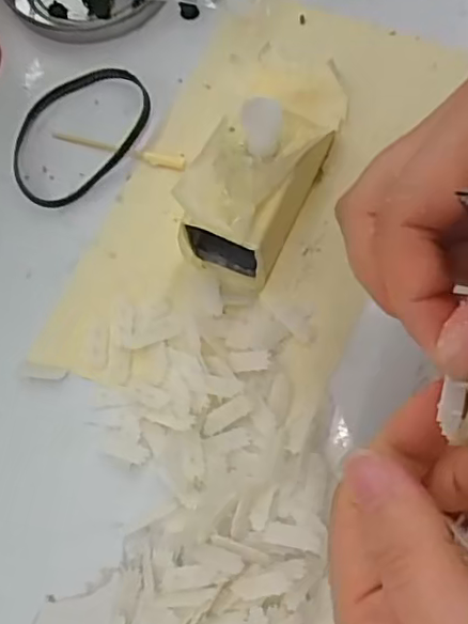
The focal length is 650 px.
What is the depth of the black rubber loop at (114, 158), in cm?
27.3
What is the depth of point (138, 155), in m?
0.269
